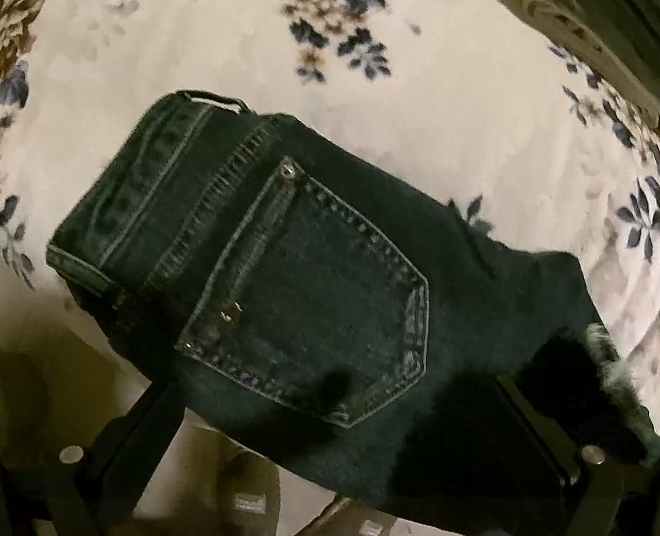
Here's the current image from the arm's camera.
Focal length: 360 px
Is the spot at (460, 42) less than 17 centimetres from the camera? Answer: No
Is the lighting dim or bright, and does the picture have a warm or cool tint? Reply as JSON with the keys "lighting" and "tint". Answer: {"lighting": "dim", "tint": "warm"}
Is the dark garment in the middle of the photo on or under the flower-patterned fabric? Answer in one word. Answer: On
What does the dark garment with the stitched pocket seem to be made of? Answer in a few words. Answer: Dark denim fabric
